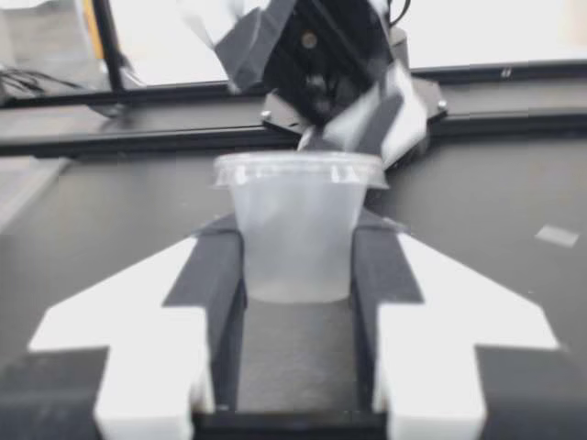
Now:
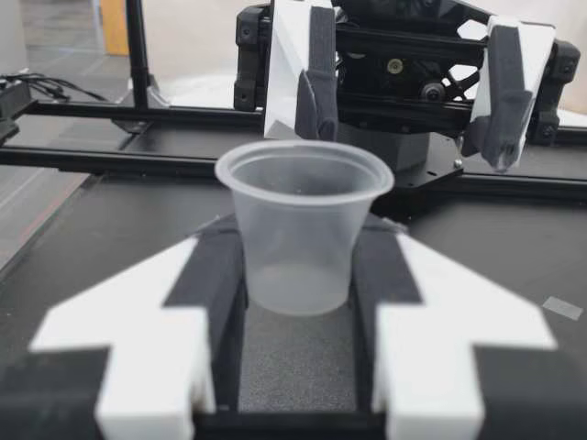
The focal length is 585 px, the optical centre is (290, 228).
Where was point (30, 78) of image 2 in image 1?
[4, 74]
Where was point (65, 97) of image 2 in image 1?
[41, 89]
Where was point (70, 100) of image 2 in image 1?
[46, 92]
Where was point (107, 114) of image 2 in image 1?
[84, 100]
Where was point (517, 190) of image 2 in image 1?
[506, 127]
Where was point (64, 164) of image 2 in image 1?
[39, 151]
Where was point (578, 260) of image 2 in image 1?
[572, 188]
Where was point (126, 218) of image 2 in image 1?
[103, 196]
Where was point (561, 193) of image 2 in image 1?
[552, 126]
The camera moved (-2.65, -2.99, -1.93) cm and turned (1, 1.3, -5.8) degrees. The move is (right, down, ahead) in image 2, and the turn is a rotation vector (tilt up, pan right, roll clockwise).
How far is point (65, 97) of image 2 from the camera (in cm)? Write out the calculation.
Same point in image 1: (41, 89)
Lens distortion: small
With the camera's turn undone = (41, 89) rotated by (-1, -1.3, 5.8) degrees = (41, 73)
Disparity in x = 41 − 65 = -24 px
Pixels from centre = 41 − 290 = -249 px
Depth = (focal length × move right − pixels from centre × move ahead) / disparity = (585 × (-2.65) − (-249) × (-1.93)) / (-24) = (-1550.25 − 480.57) / (-24) = -2030.82 / (-24) = 84.6 cm
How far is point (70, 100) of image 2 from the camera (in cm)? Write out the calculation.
Same point in image 1: (46, 92)
Lens distortion: small
With the camera's turn undone = (46, 92) rotated by (-1, -1.3, 5.8) degrees = (46, 77)
Disparity in x = 46 − 70 = -24 px
Pixels from centre = 46 − 290 = -244 px
Depth = (focal length × move right − pixels from centre × move ahead) / disparity = (585 × (-2.65) − (-244) × (-1.93)) / (-24) = (-1550.25 − 470.92) / (-24) = -2021.17 / (-24) = 84.2 cm
